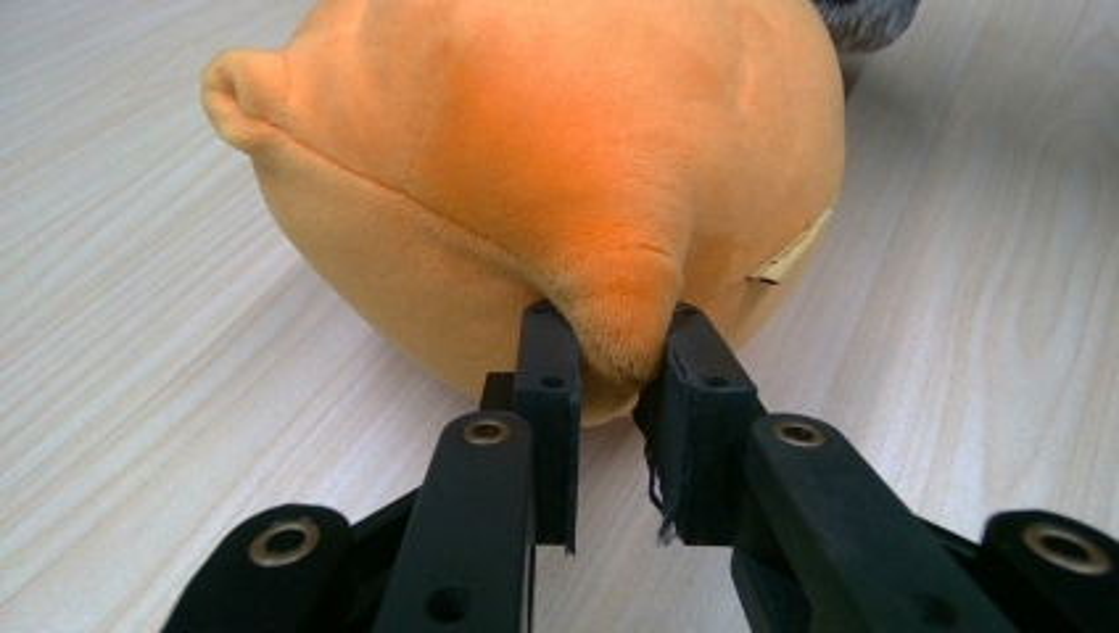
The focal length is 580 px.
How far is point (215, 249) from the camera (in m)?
0.205
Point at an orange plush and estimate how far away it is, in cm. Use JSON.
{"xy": [574, 151], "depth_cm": 8.9}
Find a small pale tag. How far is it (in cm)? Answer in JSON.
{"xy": [771, 272], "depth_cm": 11.7}
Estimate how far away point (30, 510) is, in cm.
15.0
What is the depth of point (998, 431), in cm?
15.0
